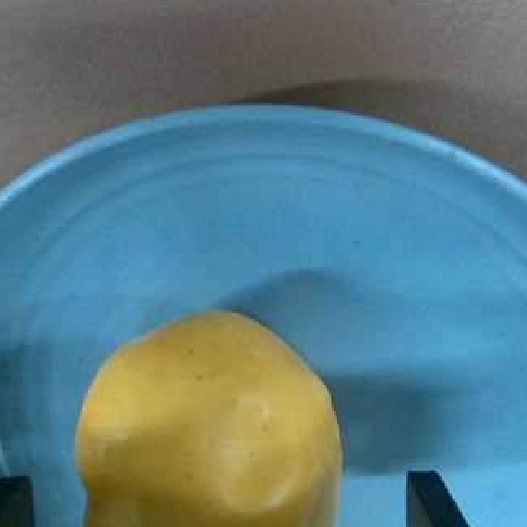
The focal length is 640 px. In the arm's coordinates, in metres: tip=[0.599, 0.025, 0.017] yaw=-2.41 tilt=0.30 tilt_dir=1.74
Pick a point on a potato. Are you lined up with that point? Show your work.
Potato: pixel (208, 481)
Where the gripper would land: (221, 486)
Error right in the picture ≈ 0.004 m
Error up in the picture ≈ 0.027 m
Picture right, in the arm's axes = (cos(yaw), sin(yaw)) = (cos(-2.41), sin(-2.41)) = (-0.744, -0.668)
Picture up, in the arm's axes = (-sin(yaw), cos(yaw)) = (0.668, -0.744)
Move = error right × picture right + error up × picture up = 0.004 × (-0.744, -0.668) + 0.027 × (0.668, -0.744) = (0.015, -0.023) m
Target = tip + move = (0.599, 0.025) + (0.015, -0.023) = (0.614, 0.002) m
Distance to move = √(0.015² + (-0.023)²) = 0.027 m
Lined up (within 0.02 m)? 0.027 ≥ 0.02, so no
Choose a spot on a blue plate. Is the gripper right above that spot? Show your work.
Blue plate: pixel (521, 318)
Where the gripper would land: (221, 486)
Error right in the picture ≈ 0.071 m
Error up in the picture ≈ 0.045 m
Picture right, in the arm's axes = (cos(yaw), sin(yaw)) = (cos(-2.41), sin(-2.41)) = (-0.744, -0.668)
Picture up, in the arm's axes = (-sin(yaw), cos(yaw)) = (0.668, -0.744)
Move = error right × picture right + error up × picture up = 0.071 × (-0.744, -0.668) + 0.045 × (0.668, -0.744) = (-0.023, -0.081) m
Target = tip + move = (0.599, 0.025) + (-0.023, -0.081) = (0.576, -0.056) m
Distance to move = √((-0.023)² + (-0.081)²) = 0.084 m
Lined up (within 0.02 m)? 0.084 ≥ 0.02, so no
